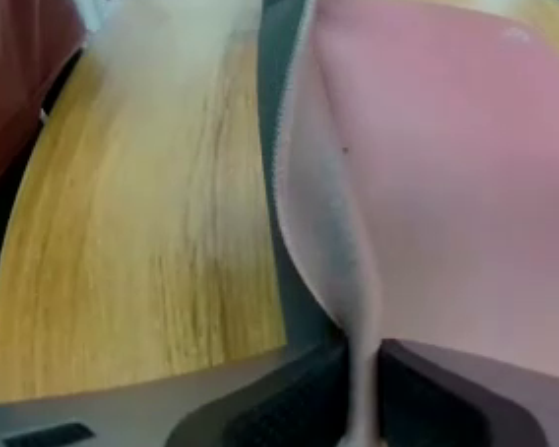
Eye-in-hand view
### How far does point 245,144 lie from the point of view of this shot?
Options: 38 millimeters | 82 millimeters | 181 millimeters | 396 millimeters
181 millimeters

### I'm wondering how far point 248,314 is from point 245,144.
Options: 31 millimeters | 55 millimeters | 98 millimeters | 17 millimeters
98 millimeters

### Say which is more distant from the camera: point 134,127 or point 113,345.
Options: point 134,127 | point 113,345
point 134,127

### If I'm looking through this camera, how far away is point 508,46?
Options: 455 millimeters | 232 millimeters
232 millimeters

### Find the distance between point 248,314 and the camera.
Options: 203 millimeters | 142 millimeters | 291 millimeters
142 millimeters

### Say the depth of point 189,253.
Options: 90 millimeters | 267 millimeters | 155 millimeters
155 millimeters

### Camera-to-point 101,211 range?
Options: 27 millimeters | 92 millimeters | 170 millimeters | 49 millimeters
170 millimeters

